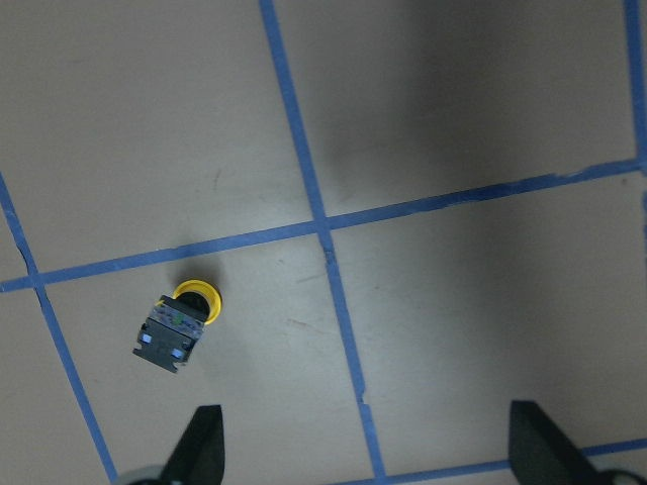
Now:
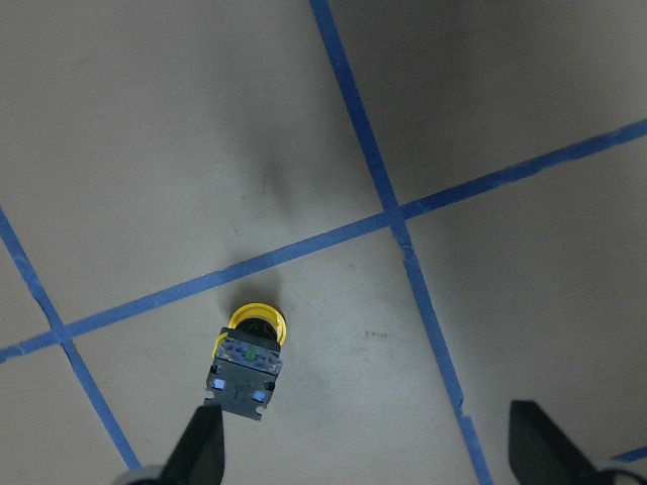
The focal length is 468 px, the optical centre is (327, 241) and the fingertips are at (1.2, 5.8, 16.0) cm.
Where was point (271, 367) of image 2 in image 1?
[191, 333]
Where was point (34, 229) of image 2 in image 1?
[24, 191]
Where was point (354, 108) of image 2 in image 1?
[297, 131]
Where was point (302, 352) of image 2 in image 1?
[233, 327]
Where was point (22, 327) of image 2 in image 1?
[5, 270]
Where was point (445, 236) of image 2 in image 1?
[362, 249]
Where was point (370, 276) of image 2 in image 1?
[296, 272]
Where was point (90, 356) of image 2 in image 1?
[57, 302]
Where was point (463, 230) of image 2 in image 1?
[378, 246]
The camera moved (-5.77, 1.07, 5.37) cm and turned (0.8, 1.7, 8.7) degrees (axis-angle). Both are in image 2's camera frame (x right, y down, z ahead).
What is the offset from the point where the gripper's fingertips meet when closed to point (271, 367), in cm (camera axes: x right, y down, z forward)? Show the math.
In image 1: (191, 333)
Lens distortion: small
With the camera's turn undone = (191, 333) rotated by (-0.8, -1.7, -8.7) degrees = (192, 361)
Disparity in x = 192 - 271 = -79 px
Pixels from centre = 192 - 327 = -135 px
Depth = (focal length * move right - pixels from centre * move ahead) / disparity = (468 * (-5.77) - (-135) * 5.37) / (-79) = (-2700.36 - (-724.95)) / (-79) = -1975.41 / (-79) = 25.0 cm
Right of the camera = (x - centre x) * depth / focal length = (271 - 327) * 25.0 / 468 = -3.0 cm
Down from the camera = (y - centre y) * depth / focal length = (367 - 241) * 25.0 / 468 = 6.7 cm
Offset = (right, down, depth) - fingertips = (-3.0, 6.7, 25.0) - (1.2, 5.8, 16.0) = (-4.2, 0.9, 9.0) cm
Between the fingers? no
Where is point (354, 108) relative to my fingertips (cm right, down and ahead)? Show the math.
In image 1: (297, 131)
Lens distortion: small
With the camera's turn undone = (297, 131) rotated by (-0.8, -1.7, -8.7) degrees = (267, 144)
Disparity in x = 267 - 354 = -87 px
Pixels from centre = 267 - 327 = -60 px
Depth = (focal length * move right - pixels from centre * move ahead) / disparity = (468 * (-5.77) - (-60) * 5.37) / (-87) = (-2700.36 - (-322.2)) / (-87) = -2378.16 / (-87) = 27.3 cm
Right of the camera = (x - centre x) * depth / focal length = (354 - 327) * 27.3 / 468 = 1.6 cm
Down from the camera = (y - centre y) * depth / focal length = (108 - 241) * 27.3 / 468 = -7.8 cm
Offset = (right, down, depth) - fingertips = (1.6, -7.8, 27.3) - (1.2, 5.8, 16.0) = (0.4, -13.6, 11.3) cm
Between the fingers? no
